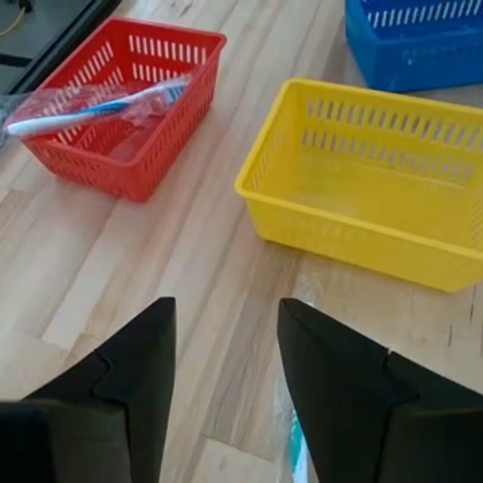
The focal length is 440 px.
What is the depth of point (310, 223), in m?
0.246
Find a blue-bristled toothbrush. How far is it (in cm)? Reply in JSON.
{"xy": [169, 87], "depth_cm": 34.9}
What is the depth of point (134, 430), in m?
0.065
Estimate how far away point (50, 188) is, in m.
0.345
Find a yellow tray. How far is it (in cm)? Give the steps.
Pixel: (384, 183)
Edge pixels: (375, 270), (405, 97)
Size in the image = sqrt((405 - 375)^2 + (270 - 97)^2) = 176 px
Physical size: about 11.5 cm
Distance from the camera = focal length * physical size / size in the image = 440 * 11.5 / 176 = 28.8 cm
